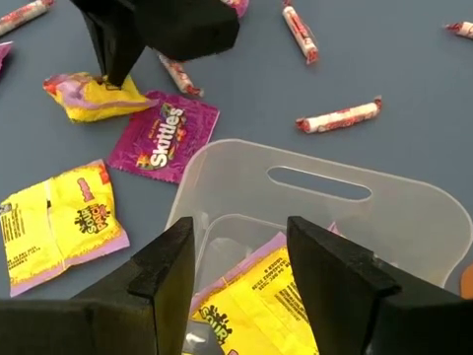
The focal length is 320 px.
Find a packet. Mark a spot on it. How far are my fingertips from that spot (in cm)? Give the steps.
Where the fingertips would meet: at (239, 236), depth ≈ 11.0 cm
Packet: at (96, 99), depth ≈ 25.5 cm
Forward = object depth - fingertip depth = 25.5 - 11.0 = 14.5 cm
Right of the fingertips ≈ -10.1 cm
Down from the fingertips ≈ -8.4 cm
Total distance = √(forward² + right² + down²) = √(14.5² + (-10.1)² + (-8.4)²) = 19.6 cm
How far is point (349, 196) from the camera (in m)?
0.24
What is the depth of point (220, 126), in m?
0.27
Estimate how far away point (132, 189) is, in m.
0.25
